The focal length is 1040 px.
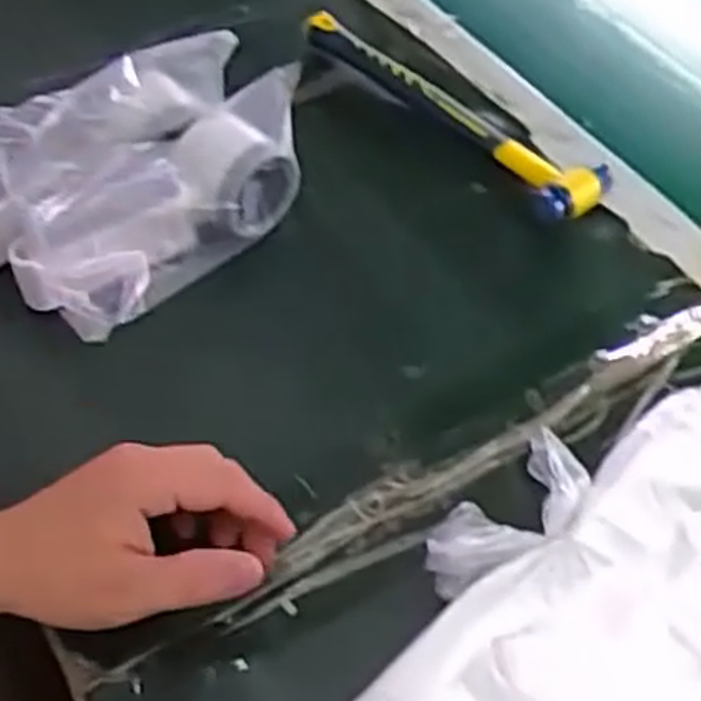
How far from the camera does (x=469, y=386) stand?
22.16 inches

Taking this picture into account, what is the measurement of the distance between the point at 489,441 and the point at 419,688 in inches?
6.33

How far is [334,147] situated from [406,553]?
305 mm

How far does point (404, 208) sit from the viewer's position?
0.651 meters

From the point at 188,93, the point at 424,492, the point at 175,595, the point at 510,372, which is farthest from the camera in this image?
the point at 188,93

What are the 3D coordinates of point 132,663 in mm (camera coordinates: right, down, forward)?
(-96, 138, 451)

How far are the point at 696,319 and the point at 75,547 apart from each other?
1.196 ft

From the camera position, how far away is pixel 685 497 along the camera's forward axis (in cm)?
44.3

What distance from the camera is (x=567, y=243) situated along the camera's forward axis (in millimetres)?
627

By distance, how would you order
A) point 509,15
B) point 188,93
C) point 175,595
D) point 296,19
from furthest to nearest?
point 509,15
point 296,19
point 188,93
point 175,595

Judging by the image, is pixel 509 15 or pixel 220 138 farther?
pixel 509 15

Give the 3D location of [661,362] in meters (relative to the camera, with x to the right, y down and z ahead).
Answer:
(0.169, 0.007, 0.563)

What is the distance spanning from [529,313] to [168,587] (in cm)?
27.2

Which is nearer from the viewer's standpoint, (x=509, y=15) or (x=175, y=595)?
(x=175, y=595)

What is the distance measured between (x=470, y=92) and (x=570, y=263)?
0.534ft

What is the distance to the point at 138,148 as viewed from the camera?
592 mm

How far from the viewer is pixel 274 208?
619 millimetres

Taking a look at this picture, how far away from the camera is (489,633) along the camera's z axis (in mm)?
405

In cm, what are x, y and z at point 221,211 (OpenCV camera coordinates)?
(-7.3, -7.9, 59.4)

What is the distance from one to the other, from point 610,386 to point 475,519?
0.120 m

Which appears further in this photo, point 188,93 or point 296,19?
point 296,19

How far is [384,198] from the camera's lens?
659mm

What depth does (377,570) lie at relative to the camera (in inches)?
19.29
